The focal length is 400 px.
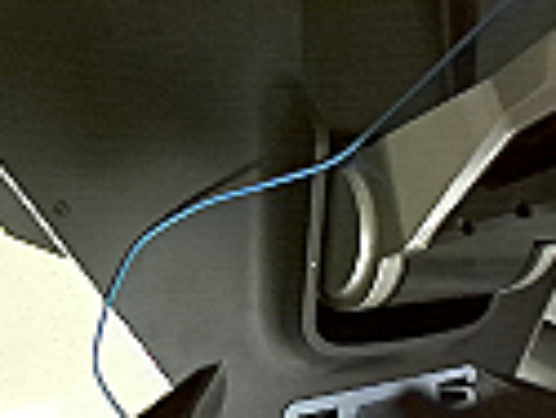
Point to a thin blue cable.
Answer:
(242, 193)

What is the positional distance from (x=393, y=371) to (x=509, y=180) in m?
0.23

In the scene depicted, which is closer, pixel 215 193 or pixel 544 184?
pixel 544 184

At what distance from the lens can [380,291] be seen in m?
0.28

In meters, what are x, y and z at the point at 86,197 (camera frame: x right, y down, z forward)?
(-0.134, -0.008, 0.282)

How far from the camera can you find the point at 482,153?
219mm

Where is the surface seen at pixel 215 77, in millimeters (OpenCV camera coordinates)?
(-47, -100, 307)

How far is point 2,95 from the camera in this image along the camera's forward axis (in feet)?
0.86

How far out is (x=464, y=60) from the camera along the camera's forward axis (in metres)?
0.41

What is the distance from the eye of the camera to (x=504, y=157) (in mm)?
223

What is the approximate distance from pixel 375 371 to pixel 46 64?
0.36 meters

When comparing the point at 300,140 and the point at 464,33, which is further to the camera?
the point at 464,33

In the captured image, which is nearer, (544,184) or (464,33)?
(544,184)

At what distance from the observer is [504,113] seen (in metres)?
0.21

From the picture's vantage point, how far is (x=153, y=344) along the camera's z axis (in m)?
0.30

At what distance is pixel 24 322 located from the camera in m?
0.57

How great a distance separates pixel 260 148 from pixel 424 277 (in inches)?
6.17

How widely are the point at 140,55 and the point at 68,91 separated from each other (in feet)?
0.18
